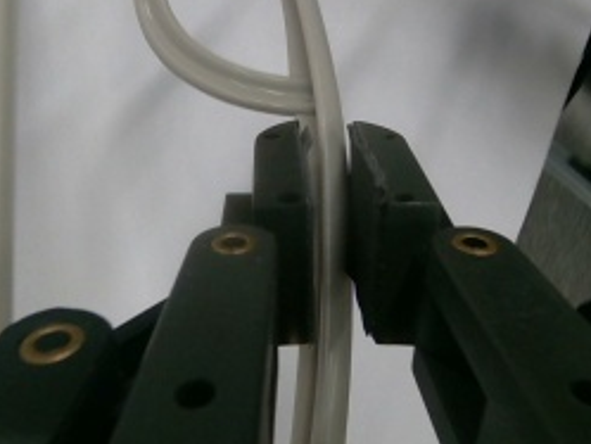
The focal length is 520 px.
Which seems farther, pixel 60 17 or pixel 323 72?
pixel 60 17

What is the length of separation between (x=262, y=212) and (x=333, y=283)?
0.02 meters

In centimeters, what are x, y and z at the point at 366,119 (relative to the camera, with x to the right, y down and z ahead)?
(3.6, -5.2, 26.0)

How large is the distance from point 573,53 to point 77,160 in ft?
1.12

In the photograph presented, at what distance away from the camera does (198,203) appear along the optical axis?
20.9cm

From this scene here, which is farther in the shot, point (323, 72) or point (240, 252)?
point (323, 72)

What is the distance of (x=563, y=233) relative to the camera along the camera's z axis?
137.3cm

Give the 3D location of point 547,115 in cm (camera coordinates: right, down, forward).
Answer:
(15.9, -6.7, 32.2)

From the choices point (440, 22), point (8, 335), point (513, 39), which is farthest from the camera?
point (513, 39)

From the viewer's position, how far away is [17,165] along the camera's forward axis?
18.7 centimetres

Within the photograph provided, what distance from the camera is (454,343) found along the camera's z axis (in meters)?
0.07

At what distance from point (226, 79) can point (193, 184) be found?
0.374 ft

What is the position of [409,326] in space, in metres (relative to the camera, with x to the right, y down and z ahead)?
(0.019, 0.018, 0.087)

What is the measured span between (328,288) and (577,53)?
359 mm

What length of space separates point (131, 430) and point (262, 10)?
0.819ft

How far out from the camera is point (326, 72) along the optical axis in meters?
0.10

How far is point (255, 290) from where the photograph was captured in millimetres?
68

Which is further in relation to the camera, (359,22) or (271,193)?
(359,22)

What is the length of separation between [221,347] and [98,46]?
19.9 cm

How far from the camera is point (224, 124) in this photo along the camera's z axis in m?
0.23

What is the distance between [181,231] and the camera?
7.94 inches

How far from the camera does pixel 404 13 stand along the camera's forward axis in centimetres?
30.5

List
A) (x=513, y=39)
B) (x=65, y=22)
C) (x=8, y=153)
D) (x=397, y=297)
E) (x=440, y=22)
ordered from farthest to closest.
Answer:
(x=513, y=39)
(x=440, y=22)
(x=65, y=22)
(x=8, y=153)
(x=397, y=297)
